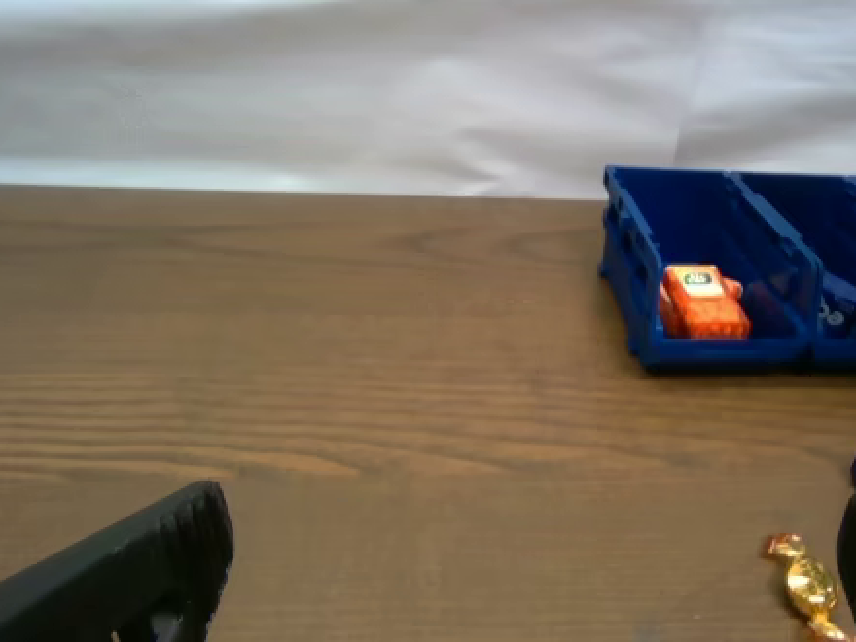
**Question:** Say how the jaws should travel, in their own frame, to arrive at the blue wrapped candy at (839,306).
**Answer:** Right: 197 millimeters, down: 126 millimeters and forward: 324 millimeters.

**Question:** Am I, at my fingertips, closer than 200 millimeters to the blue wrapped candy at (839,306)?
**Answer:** Nope.

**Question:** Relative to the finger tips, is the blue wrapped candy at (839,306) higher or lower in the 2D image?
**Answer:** Higher.

